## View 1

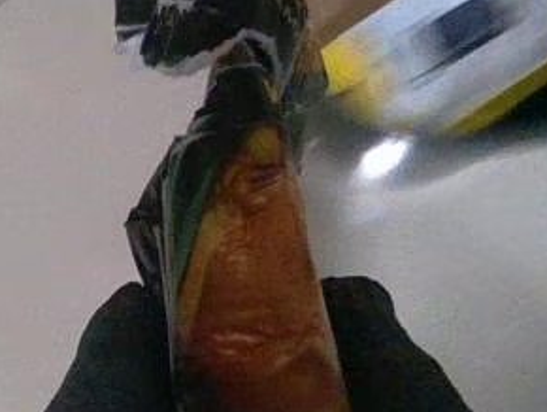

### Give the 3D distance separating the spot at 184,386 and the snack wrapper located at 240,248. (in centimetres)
1.4 centimeters.

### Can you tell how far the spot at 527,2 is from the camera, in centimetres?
46.9 centimeters.

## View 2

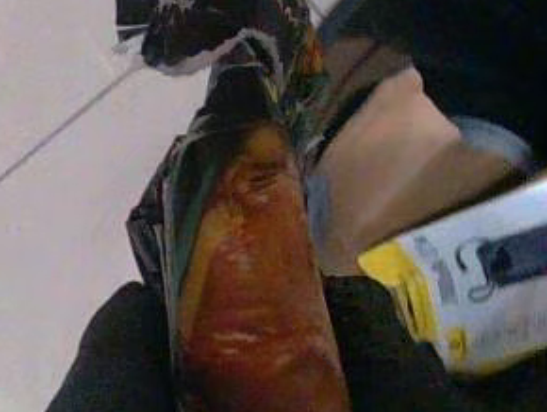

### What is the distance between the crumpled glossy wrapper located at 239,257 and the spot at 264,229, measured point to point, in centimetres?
0.4 centimeters.

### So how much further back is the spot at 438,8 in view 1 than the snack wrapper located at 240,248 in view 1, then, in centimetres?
42.1 centimeters.

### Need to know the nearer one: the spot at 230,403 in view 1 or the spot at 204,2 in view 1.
The spot at 230,403 in view 1.

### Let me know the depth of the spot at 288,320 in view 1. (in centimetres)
7.0 centimeters.

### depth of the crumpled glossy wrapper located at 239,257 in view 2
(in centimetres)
7.0 centimeters.

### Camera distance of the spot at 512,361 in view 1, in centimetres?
58.2 centimeters.

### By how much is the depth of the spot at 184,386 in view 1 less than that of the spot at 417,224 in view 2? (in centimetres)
46.1 centimeters.

